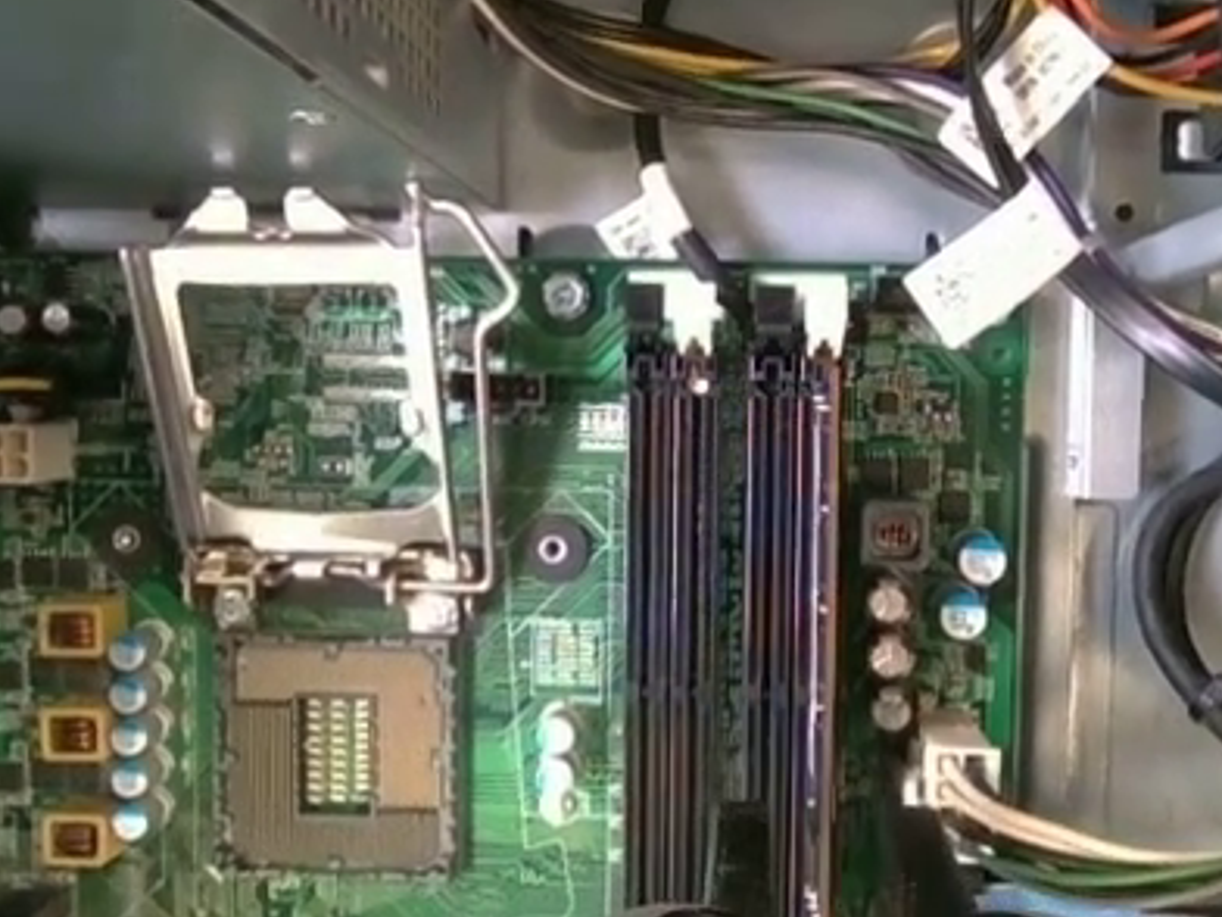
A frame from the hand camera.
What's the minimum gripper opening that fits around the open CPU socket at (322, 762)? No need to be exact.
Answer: 4 centimetres
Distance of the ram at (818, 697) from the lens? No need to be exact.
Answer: 20 centimetres
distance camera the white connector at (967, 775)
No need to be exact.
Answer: 19 centimetres
